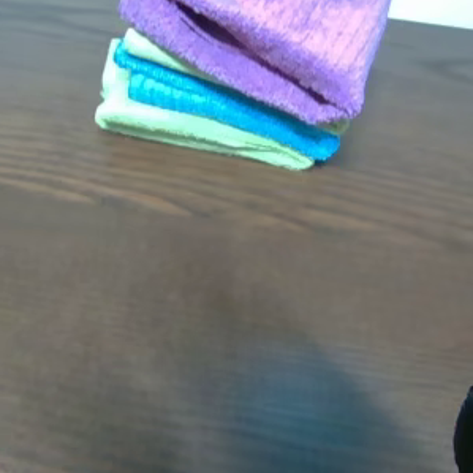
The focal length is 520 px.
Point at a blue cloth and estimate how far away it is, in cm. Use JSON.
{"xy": [166, 89], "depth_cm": 33.6}
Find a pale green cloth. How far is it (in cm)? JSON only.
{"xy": [138, 43], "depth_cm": 32.1}
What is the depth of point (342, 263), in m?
0.304
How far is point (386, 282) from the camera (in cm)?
29.7
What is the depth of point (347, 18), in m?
0.311
